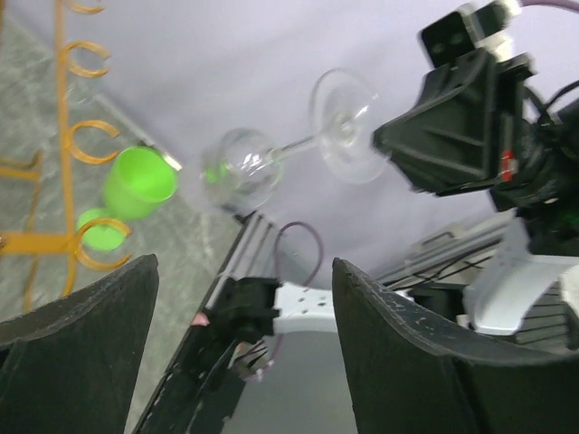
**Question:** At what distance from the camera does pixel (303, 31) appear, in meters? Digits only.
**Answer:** 0.610

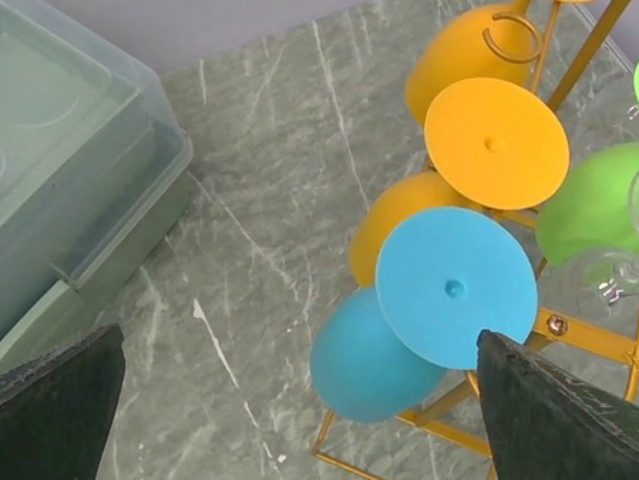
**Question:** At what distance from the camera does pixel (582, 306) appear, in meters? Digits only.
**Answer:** 0.380

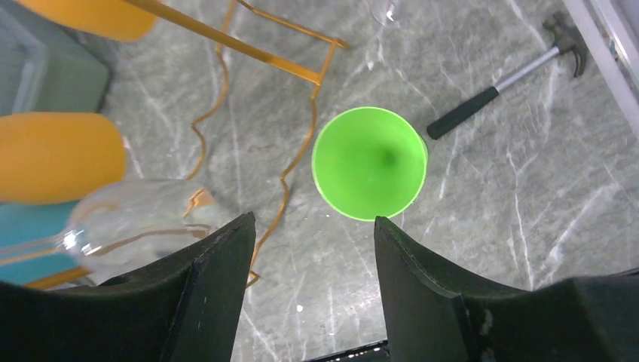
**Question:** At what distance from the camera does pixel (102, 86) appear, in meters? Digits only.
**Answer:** 0.524

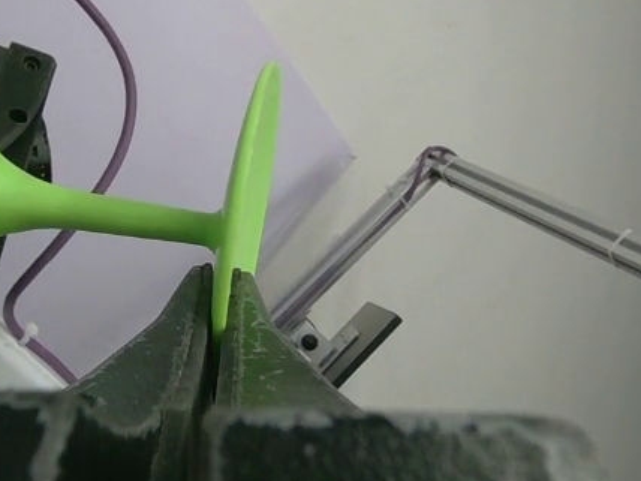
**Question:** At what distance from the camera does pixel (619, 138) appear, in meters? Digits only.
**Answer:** 1.426

